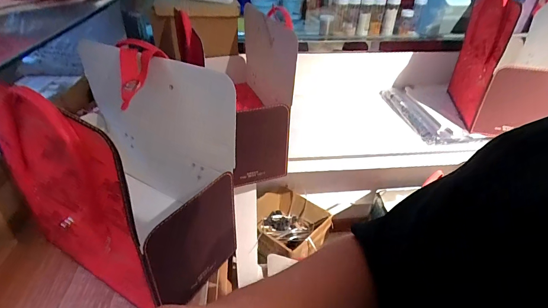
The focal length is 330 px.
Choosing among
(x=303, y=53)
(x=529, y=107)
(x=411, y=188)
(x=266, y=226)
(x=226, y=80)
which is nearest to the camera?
(x=226, y=80)

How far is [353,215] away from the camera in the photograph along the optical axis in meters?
1.80

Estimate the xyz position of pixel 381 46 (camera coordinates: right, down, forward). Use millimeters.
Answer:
(433, -432, 1329)

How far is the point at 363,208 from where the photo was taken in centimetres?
177.7

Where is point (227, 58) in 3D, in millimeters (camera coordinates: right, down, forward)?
(-142, -290, 1006)

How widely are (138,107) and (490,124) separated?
100.2 cm

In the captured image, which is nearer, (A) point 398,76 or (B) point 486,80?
(B) point 486,80

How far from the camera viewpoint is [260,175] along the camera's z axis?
85.7 cm

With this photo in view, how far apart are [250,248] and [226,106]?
0.85m

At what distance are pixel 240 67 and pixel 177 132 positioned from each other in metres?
0.47

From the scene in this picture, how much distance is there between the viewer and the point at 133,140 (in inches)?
27.04

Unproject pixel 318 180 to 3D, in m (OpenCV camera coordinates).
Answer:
(0.212, 0.129, 1.578)

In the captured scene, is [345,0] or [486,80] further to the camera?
[345,0]

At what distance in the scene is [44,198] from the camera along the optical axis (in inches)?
21.08

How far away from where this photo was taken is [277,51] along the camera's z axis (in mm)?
904

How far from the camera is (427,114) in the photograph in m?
1.15

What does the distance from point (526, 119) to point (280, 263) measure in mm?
922

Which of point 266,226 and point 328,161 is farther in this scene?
point 266,226

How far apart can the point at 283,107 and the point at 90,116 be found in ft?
1.39

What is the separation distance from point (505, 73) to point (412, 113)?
31.1 cm

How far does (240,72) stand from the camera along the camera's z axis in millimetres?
1031

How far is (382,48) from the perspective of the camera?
52.08 inches

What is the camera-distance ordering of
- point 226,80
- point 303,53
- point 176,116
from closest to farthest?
point 226,80 → point 176,116 → point 303,53
